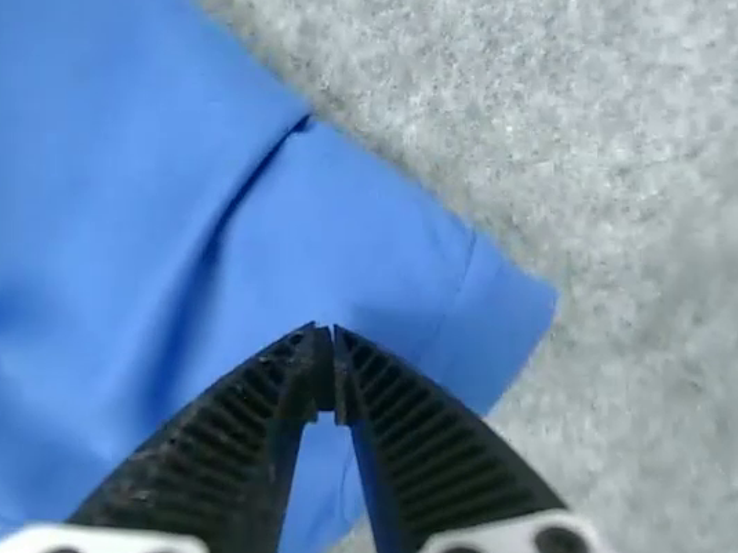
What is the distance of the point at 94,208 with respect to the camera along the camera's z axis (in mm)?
146

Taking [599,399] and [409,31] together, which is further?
[599,399]

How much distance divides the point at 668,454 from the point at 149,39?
18.5 cm

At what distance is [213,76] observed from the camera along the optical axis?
0.137 meters

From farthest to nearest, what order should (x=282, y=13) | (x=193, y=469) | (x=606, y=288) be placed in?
(x=606, y=288), (x=282, y=13), (x=193, y=469)

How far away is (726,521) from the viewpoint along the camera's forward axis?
0.680ft

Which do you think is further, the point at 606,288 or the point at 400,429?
the point at 606,288

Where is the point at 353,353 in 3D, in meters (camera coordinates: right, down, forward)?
(-0.003, 0.015, 0.121)

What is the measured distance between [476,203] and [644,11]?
0.191ft

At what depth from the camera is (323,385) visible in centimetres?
12.7

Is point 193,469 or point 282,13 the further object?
point 282,13

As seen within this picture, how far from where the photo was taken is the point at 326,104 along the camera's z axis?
0.493ft

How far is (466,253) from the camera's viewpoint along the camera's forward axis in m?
0.143

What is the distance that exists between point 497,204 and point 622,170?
0.106ft

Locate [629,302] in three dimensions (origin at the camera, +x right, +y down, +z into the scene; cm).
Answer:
(7.2, 0.7, 17.4)

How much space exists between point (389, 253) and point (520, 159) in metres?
0.043

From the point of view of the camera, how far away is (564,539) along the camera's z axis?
79 mm

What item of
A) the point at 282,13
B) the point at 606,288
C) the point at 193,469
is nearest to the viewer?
the point at 193,469

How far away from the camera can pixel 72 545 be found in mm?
75

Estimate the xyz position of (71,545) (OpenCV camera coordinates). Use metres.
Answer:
(-0.035, 0.032, 0.075)

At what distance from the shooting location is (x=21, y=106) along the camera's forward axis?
14.1cm

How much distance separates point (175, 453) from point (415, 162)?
0.092m
